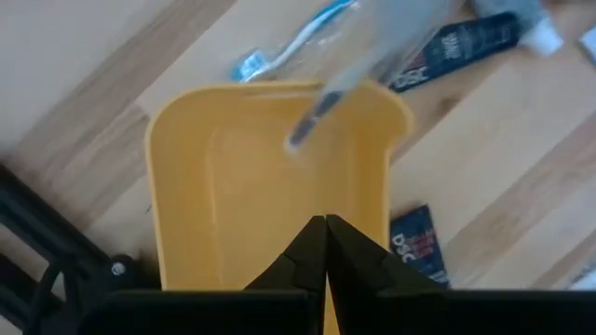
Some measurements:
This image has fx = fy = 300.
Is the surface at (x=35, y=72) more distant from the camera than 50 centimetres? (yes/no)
No.
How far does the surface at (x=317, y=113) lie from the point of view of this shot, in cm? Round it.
The surface at (x=317, y=113) sits about 20 centimetres away.
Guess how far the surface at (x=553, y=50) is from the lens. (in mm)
It's roughly 231 millimetres from the lens.
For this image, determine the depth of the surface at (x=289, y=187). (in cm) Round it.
That's 24 centimetres.
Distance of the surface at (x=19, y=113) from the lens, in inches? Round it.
Somewhere near 9 inches.
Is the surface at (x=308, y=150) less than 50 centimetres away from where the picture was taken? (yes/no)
Yes.
